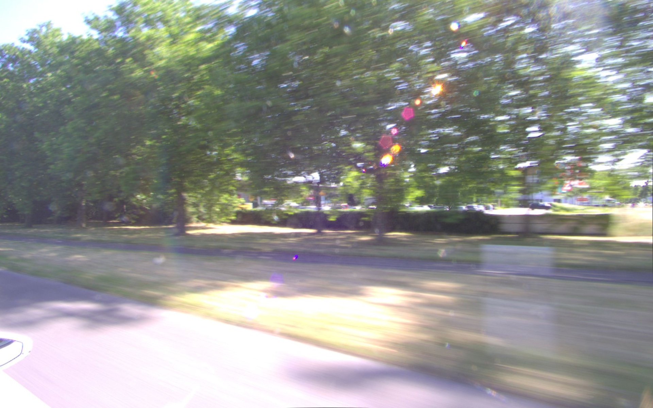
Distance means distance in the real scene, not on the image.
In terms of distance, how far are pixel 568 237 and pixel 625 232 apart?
13.1 ft

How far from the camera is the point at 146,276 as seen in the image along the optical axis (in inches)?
285

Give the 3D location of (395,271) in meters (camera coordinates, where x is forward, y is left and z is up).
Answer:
(8.28, -1.70, -1.46)

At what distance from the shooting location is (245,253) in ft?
42.5

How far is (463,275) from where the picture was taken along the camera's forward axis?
7652 millimetres

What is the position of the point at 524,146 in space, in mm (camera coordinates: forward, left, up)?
(14498, -8597, 2664)

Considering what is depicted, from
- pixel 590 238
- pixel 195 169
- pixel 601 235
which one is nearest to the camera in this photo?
pixel 590 238

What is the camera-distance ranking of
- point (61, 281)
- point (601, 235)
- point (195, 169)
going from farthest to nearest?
1. point (195, 169)
2. point (601, 235)
3. point (61, 281)

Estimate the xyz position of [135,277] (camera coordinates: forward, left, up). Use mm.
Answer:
(7171, 4112, -1392)

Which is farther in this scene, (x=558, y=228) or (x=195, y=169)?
(x=195, y=169)

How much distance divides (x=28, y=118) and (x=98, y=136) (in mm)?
10580

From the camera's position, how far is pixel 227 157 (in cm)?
2368

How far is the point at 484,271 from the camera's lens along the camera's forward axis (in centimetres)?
879

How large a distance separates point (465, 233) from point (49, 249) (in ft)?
74.0

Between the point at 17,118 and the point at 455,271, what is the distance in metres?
34.5

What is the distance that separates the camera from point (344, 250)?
14.0 metres

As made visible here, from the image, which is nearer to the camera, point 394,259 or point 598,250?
point 394,259

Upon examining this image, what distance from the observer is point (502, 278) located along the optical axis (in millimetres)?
7333

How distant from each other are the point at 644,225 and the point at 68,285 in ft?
92.6

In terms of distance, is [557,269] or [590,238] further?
[590,238]

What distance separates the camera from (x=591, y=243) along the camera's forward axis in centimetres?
1627

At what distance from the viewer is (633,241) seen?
656 inches

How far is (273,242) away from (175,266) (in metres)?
9.41
